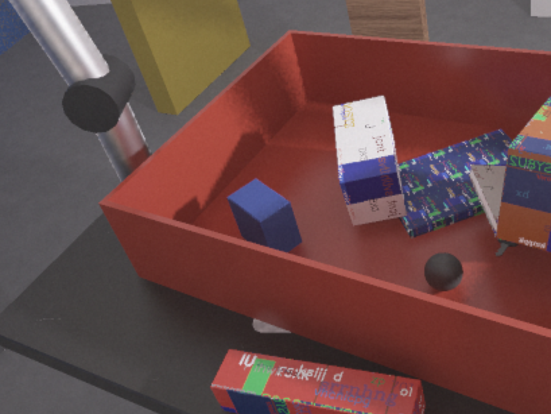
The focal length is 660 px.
Question: Which one's further back, the point at (435,123) or the point at (240,273)?
Answer: the point at (435,123)

Question: Which one's further back, the point at (384,47) or the block located at (264,217)?
Answer: the point at (384,47)

Question: Which one's further back, the point at (369,269) or the point at (210,88)?
Answer: the point at (210,88)

Question: what is distance of the point at (391,352) to the camera
I need it in millimeters.
Answer: about 608 mm

Question: Under 1000 mm from the camera, the point at (527,180)? Write 1 for yes and 0 for no.
Answer: 1

Question: Measure the block located at (264,217) to the point at (527,180), straight line. I need it in millimeters.
Answer: about 293 mm

